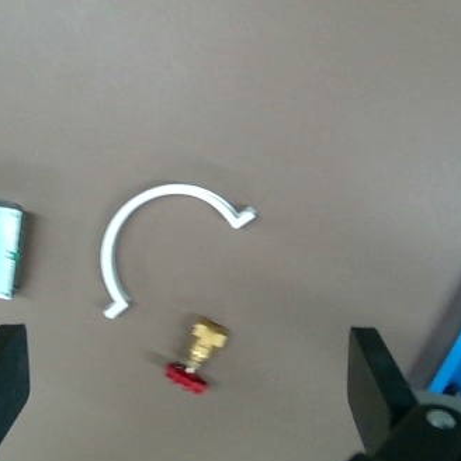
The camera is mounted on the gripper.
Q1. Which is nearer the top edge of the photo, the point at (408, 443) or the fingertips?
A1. The fingertips.

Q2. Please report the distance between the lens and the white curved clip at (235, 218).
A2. 593 mm.

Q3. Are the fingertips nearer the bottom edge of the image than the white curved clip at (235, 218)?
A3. Yes.

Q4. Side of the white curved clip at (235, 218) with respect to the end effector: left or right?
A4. Right.

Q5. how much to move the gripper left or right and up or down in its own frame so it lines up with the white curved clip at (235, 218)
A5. Right by 24 mm, down by 49 mm.

